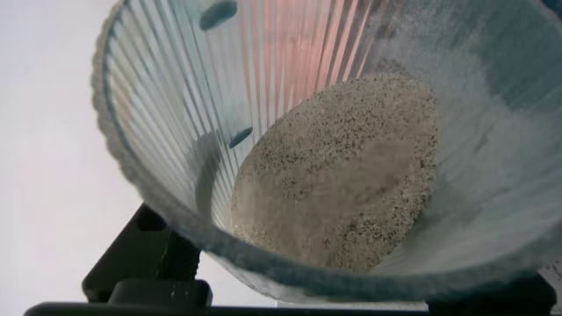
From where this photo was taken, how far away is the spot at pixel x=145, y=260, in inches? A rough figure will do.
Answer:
3 in.
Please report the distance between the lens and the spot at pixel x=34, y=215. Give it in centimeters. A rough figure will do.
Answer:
33 cm.
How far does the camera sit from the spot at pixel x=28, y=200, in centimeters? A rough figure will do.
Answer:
32 cm.
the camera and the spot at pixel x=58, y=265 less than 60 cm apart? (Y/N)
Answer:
Y.
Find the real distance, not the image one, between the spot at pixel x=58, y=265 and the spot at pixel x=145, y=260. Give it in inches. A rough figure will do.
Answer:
14 in.
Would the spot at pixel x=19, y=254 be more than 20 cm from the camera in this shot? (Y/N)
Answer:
Y.
